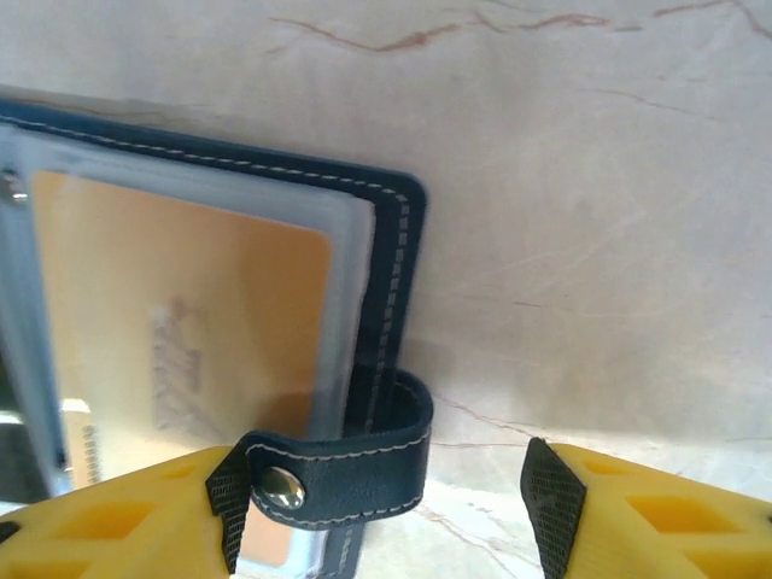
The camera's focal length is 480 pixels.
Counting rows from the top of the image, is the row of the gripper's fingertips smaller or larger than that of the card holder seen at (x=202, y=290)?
larger
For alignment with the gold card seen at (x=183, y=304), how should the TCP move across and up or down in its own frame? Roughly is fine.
left 0.04 m, then up 0.03 m
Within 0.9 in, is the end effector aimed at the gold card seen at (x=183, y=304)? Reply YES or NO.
NO
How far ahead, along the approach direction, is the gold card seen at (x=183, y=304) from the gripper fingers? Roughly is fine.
0.01 m
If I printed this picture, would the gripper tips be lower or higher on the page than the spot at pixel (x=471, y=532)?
higher
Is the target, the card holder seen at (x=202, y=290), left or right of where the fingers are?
left
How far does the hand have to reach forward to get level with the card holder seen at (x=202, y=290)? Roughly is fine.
0.01 m
